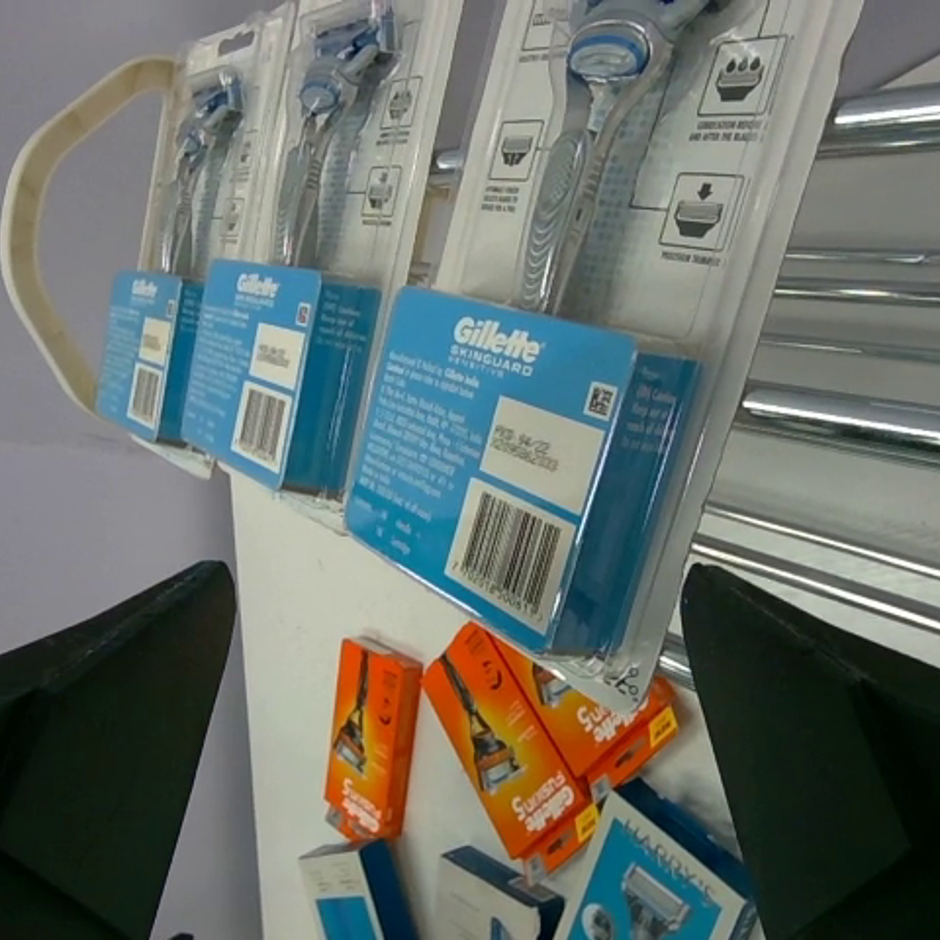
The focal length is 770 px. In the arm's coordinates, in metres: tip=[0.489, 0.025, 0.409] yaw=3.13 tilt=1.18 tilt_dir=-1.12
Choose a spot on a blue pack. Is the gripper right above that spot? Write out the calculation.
Blue pack: pixel (281, 357)
Where the gripper would land: (541, 563)
Gap right in the image ≈ -0.112 m
Gap up in the image ≈ 0.066 m
Image right, in the arm's axes = (cos(yaw), sin(yaw)) = (cos(3.13), sin(3.13)) = (-1.000, 0.012)
Image up, in the arm's axes = (-sin(yaw), cos(yaw)) = (-0.012, -1.000)
Move = gap right × image right + gap up × image up = -0.112 × (-1.000, 0.012) + 0.066 × (-0.012, -1.000) = (0.111, -0.067) m
Target = tip + move = (0.489, 0.025) + (0.111, -0.067) = (0.600, -0.042) m
Length of the move = √(0.111² + (-0.067)²) = 0.130 m
Lined up (within 0.02 m)? 0.130 ≥ 0.02, so no
